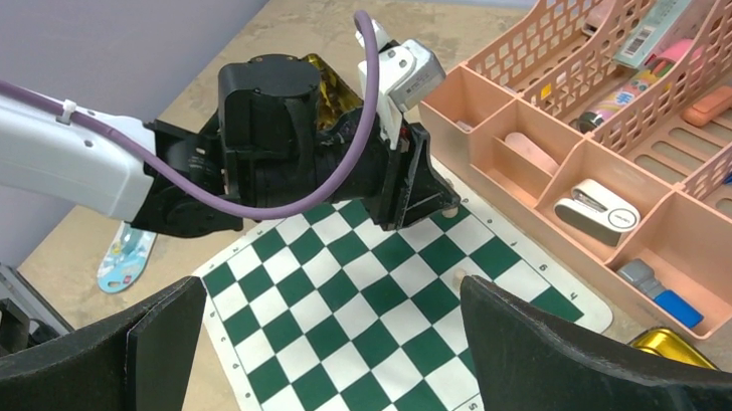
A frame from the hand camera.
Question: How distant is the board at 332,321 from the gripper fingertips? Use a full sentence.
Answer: Measured at the fingertips, my distance to the board at 332,321 is 0.315 metres.

